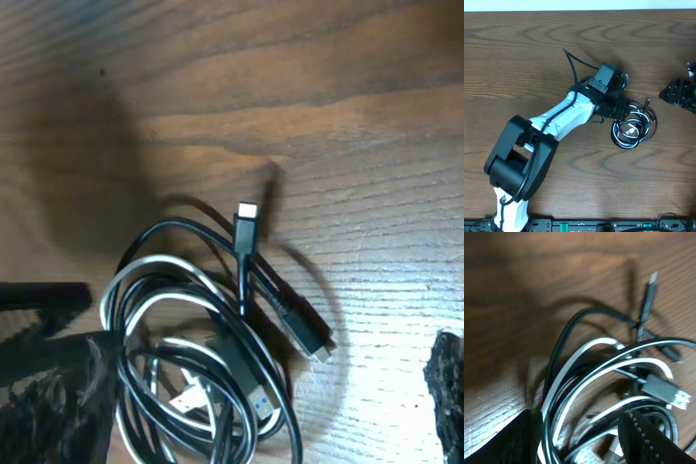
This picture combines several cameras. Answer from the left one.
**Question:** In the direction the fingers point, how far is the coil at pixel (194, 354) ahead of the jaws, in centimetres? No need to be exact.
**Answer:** 10 cm

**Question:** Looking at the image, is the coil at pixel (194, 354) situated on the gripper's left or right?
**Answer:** Left

